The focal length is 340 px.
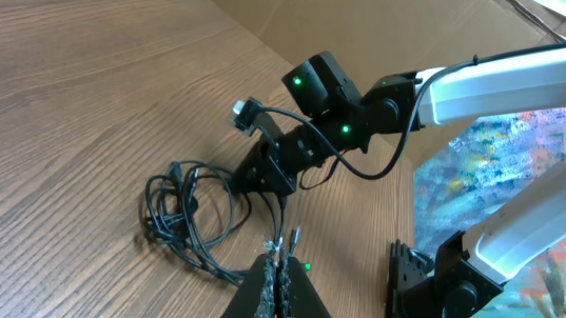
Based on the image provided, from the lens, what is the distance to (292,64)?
3.159 ft

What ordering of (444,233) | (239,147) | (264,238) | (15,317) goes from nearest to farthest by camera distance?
(15,317), (264,238), (239,147), (444,233)

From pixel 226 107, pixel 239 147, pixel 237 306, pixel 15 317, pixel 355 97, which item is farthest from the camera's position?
pixel 226 107

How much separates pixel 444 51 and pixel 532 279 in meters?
0.780

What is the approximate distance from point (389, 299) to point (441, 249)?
12.5cm

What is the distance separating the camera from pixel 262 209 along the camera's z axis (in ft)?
1.726

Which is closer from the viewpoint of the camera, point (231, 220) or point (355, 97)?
point (355, 97)

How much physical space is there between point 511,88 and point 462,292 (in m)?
0.247

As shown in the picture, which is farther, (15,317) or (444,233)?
(444,233)

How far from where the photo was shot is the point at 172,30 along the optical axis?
0.725 metres

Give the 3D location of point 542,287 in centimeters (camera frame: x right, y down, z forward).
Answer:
(80.5, 40.1, 106.7)

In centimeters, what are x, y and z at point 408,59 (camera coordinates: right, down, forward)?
(31.7, -25.2, 85.9)

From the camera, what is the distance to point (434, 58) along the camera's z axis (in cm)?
83.9

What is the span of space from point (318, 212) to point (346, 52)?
492 millimetres

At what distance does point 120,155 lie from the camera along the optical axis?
446mm

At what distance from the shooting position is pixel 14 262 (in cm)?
30.8

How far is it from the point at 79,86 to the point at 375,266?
542 millimetres

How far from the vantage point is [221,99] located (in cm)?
65.9

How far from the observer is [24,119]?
40.3cm

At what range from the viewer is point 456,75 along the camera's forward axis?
361mm

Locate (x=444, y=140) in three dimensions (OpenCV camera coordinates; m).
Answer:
(0.444, -0.051, 0.941)

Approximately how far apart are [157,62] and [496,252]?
60.2cm

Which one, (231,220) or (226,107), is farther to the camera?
(226,107)
